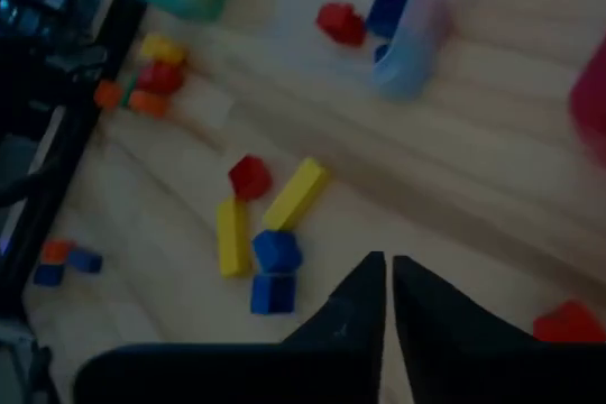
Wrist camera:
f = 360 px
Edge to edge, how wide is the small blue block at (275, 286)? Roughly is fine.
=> 35 mm
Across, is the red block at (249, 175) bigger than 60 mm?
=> no
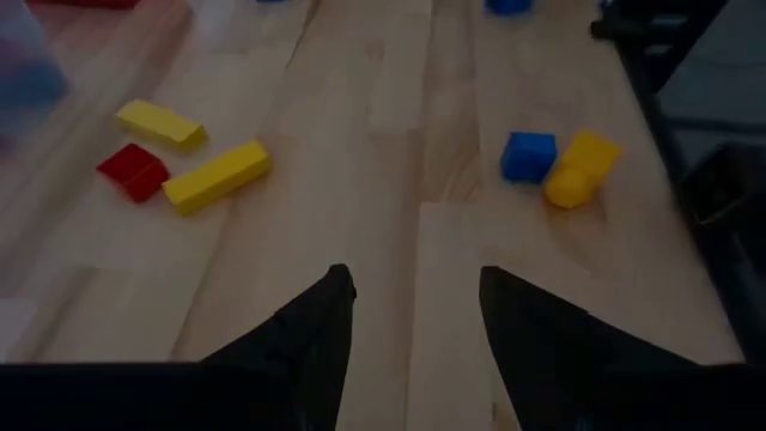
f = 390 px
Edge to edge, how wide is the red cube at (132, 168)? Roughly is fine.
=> 39 mm
